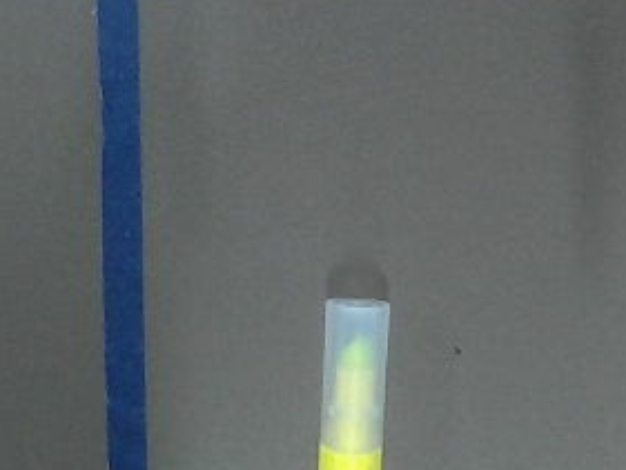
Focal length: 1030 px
### does point (353, 114) sit further than 480 mm away from the lens
Nope

### Report the depth value at point (250, 177).
It's about 255 mm away.

### Quick one: depth of point (446, 424)?
Its depth is about 259 mm.

### Estimate how far from the lens point (201, 119) is.
Close to 254 mm.

### Please report the distance between the lens and point (137, 292).
258 mm, roughly.

### How far is point (310, 212) from me, looking through this camera?
It's roughly 255 mm from the lens.

